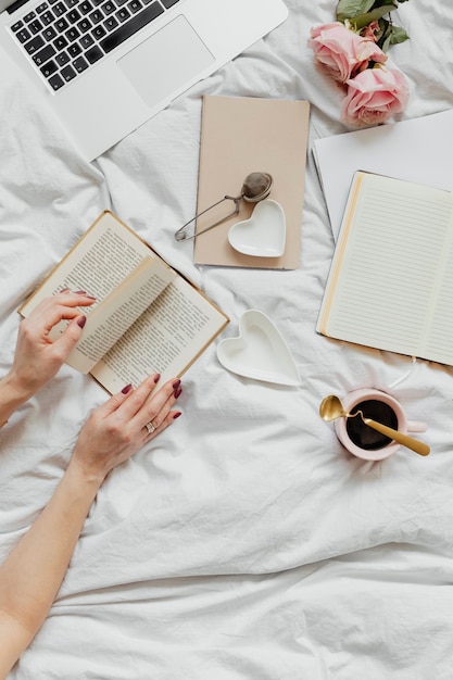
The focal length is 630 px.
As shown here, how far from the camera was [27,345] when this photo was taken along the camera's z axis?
2.69 feet

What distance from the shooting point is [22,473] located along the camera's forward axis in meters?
0.88

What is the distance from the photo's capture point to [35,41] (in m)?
0.87

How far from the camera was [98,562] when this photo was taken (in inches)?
34.2

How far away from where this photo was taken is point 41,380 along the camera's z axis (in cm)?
83

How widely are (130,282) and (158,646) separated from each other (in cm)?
50

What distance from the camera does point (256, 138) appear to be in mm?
890

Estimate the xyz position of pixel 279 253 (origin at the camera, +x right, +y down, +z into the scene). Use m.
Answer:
(0.08, -0.12, 0.89)

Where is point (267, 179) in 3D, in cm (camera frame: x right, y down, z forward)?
(6, -22, 87)

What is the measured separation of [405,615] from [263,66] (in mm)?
787

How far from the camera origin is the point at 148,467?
2.93 feet

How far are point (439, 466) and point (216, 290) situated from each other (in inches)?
15.7

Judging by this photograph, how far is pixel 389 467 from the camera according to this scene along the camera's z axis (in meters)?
0.88

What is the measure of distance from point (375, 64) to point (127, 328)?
50 cm

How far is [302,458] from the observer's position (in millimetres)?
877

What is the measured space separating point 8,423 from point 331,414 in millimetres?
458

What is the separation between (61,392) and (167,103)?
439 mm

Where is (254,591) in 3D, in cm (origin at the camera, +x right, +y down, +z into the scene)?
(4, 35, 87)
